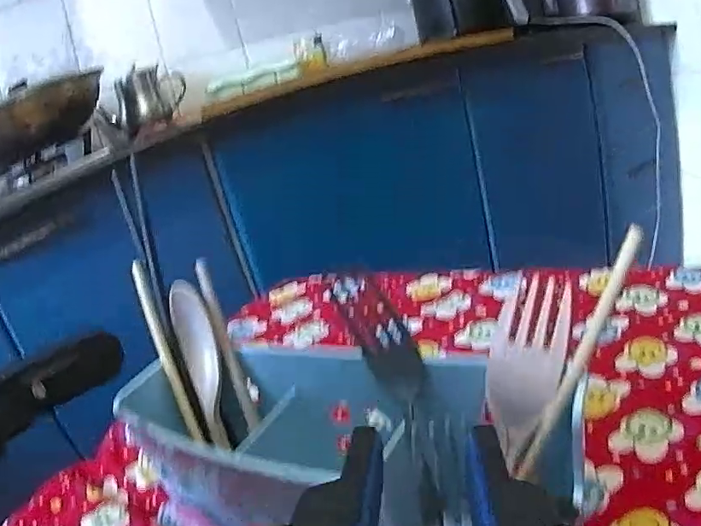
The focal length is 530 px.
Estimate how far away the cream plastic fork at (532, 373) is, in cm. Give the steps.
Physical span ≈ 2.5 cm
Opposite edges: (489, 360), (558, 381)
Span in the image = sqrt((558 - 489)^2 + (381 - 360)^2) = 72 px
Depth = focal length * physical span / span in the image = 530 * 2.5 / 72 = 18.4 cm
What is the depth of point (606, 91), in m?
1.13
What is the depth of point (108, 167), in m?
0.61
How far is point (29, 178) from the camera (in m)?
0.71
